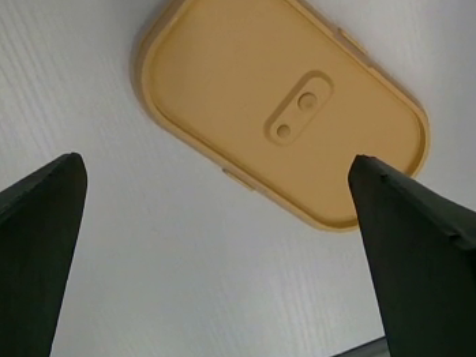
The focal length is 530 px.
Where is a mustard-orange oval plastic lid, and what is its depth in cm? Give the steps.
Pixel: (261, 85)
Edge pixels: (223, 168), (339, 30)
Size in pixels = √((339 − 223)² + (168 − 30)²) = 180 px
Actual size ≈ 10.0 cm
Depth = focal length × actual size / size in pixels = 530 × 10.0 / 180 = 29.4 cm
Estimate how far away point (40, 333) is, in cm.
11.2
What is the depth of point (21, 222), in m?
0.100
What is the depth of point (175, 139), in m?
0.298
